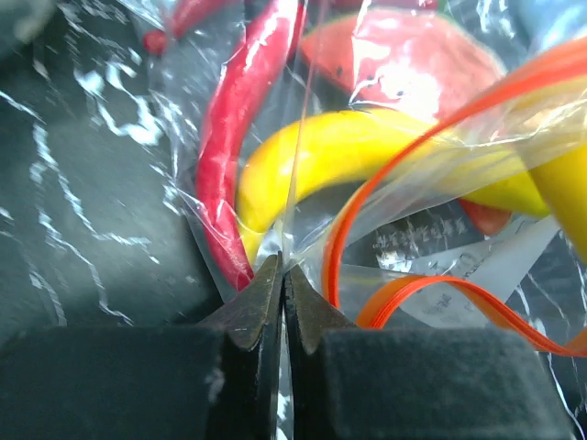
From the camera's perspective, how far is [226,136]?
0.169 metres

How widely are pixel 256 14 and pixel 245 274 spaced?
0.142m

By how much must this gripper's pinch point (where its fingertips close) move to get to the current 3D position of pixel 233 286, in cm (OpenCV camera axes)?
(-2.2, 1.0, 1.1)

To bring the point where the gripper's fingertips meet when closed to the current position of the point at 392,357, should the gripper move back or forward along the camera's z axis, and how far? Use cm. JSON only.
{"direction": "back", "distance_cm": 11.7}

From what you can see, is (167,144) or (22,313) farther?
(167,144)

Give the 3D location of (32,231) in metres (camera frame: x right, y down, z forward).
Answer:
(-0.101, 0.004, 0.141)

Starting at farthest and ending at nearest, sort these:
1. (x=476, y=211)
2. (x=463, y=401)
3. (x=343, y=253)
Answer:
1. (x=476, y=211)
2. (x=343, y=253)
3. (x=463, y=401)

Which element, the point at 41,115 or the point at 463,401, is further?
the point at 41,115

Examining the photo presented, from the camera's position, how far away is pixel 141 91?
167 mm

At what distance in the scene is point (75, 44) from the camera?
6.24 inches

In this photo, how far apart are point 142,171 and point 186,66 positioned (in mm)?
59

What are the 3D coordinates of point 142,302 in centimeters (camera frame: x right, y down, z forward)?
(-6.2, 3.5, 15.4)

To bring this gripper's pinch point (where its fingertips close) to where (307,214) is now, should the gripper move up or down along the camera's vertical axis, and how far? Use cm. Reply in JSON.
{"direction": "up", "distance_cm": 2.3}

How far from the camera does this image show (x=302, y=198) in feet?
0.594

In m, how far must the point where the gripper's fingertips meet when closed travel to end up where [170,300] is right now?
0.053

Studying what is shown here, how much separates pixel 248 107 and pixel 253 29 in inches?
1.77

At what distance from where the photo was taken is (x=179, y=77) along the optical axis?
0.576 feet

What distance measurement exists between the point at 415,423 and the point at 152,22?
0.657ft

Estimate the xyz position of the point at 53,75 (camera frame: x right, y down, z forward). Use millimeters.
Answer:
(-101, -63, 153)

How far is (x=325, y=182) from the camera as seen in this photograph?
0.180 meters

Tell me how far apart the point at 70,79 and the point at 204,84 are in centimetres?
6.0

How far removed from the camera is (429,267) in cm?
22.4

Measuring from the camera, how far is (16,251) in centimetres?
13.8

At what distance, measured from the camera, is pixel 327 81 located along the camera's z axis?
204mm

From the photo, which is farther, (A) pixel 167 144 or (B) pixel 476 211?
(B) pixel 476 211

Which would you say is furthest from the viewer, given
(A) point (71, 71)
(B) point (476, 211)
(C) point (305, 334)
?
(B) point (476, 211)

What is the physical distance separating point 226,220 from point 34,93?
0.315 feet
